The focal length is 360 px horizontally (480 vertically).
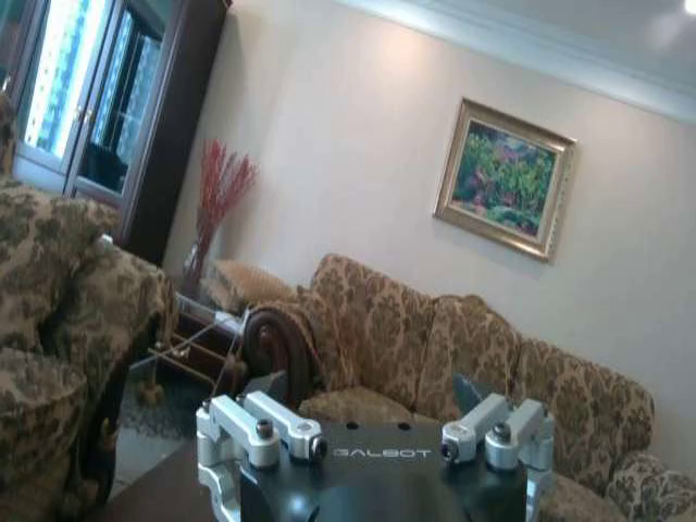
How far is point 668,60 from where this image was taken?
7.721 ft

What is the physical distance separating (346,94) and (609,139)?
1.85 m

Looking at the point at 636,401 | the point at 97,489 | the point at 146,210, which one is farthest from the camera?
the point at 146,210

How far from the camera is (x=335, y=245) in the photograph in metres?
2.54

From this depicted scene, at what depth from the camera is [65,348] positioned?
39.94 inches

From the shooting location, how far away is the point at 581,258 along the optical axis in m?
2.40

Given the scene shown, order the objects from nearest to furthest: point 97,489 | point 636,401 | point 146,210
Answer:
point 97,489
point 636,401
point 146,210

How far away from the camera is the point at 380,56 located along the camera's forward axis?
261.1cm

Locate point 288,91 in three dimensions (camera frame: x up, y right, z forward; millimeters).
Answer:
(966, -485, 2653)

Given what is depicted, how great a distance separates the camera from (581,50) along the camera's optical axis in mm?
2448

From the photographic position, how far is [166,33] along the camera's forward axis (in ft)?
7.46

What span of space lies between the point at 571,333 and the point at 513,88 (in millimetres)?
1334

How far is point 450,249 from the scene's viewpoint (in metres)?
2.48

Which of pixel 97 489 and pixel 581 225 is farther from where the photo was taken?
pixel 581 225

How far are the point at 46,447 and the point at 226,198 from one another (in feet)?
5.95

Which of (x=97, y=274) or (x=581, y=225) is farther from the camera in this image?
(x=581, y=225)

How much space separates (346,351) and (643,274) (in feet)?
6.75

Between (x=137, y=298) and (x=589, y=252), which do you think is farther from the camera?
(x=589, y=252)

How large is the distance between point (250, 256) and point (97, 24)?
1.52m

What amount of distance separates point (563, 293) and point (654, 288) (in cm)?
57.6

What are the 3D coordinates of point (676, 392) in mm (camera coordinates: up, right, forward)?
(-625, 2095, 2285)

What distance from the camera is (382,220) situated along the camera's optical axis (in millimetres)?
2528

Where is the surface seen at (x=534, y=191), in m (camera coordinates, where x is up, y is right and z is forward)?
(0.372, 1.250, 2.441)
